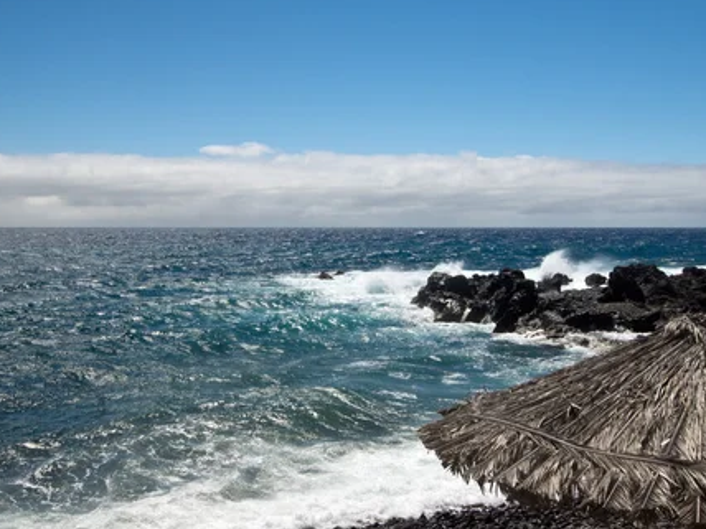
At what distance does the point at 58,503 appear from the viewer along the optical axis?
1054 cm

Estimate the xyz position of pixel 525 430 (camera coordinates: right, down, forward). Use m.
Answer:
(1.18, 1.14, 4.71)

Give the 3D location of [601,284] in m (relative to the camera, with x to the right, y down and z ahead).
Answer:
(13.55, 1.09, 37.51)

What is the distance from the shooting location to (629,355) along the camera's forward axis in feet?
16.0

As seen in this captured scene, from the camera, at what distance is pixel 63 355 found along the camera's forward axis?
2265 cm

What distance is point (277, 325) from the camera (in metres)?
28.8

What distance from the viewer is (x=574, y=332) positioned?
24820 millimetres

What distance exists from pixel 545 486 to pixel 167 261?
70.4m

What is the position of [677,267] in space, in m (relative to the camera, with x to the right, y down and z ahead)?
(25.28, 0.28, 53.56)

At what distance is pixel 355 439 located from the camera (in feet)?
44.3

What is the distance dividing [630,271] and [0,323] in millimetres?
27378

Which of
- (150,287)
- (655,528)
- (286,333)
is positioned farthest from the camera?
(150,287)

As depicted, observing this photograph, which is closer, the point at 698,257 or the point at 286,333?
the point at 286,333

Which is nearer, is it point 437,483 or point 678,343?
point 678,343

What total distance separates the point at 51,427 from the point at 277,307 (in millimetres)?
20155

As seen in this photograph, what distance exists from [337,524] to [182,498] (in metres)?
2.58

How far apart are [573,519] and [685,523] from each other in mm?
5656

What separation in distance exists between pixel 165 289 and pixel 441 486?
3618cm

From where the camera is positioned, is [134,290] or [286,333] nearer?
[286,333]

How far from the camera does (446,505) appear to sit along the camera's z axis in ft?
32.6

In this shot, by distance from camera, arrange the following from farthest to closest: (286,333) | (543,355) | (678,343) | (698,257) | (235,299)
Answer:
(698,257)
(235,299)
(286,333)
(543,355)
(678,343)

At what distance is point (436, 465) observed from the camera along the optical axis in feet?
38.2

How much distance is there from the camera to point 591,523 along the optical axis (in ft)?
28.3
